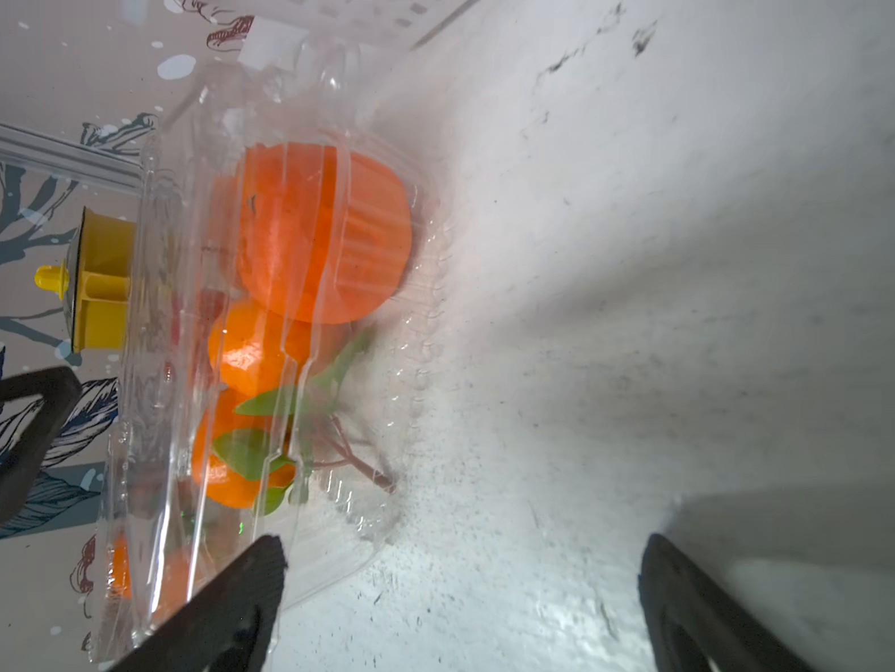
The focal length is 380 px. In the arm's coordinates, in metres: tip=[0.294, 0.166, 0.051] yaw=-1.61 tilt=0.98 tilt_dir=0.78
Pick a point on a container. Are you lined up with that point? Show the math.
Container: at (287, 271)
Where the gripper would land if lowered vertically: (551, 521)
Error right in the picture ≈ -0.074 m
Error up in the picture ≈ 0.079 m
Picture right, in the arm's axes = (cos(yaw), sin(yaw)) = (cos(-1.61), sin(-1.61)) = (-0.039, -0.999)
Picture up, in the arm's axes = (-sin(yaw), cos(yaw)) = (0.999, -0.039)
Move = error right × picture right + error up × picture up = -0.074 × (-0.039, -0.999) + 0.079 × (0.999, -0.039) = (0.082, 0.071) m
Target = tip + move = (0.294, 0.166) + (0.082, 0.071) = (0.376, 0.237) m
Length of the move = √(0.082² + 0.071²) = 0.108 m
Lined up (within 0.02 m)? 0.108 ≥ 0.02, so no
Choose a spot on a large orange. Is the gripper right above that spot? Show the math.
Large orange: at (230, 488)
Where the gripper would land if lowered vertically: (551, 521)
Error right in the picture ≈ -0.147 m
Error up in the picture ≈ -0.007 m, ignoring height (the point only appears above the landing spot because of the viewpoint)
Picture right, in the arm's axes = (cos(yaw), sin(yaw)) = (cos(-1.61), sin(-1.61)) = (-0.039, -0.999)
Picture up, in the arm's axes = (-sin(yaw), cos(yaw)) = (0.999, -0.039)
Move = error right × picture right + error up × picture up = -0.147 × (-0.039, -0.999) + (-0.007) × (0.999, -0.039) = (-0.001, 0.147) m
Target = tip + move = (0.294, 0.166) + (-0.001, 0.147) = (0.293, 0.313) m
Length of the move = √((-0.001)² + 0.147²) = 0.147 m
Lined up (within 0.02 m)? 0.147 ≥ 0.02, so no
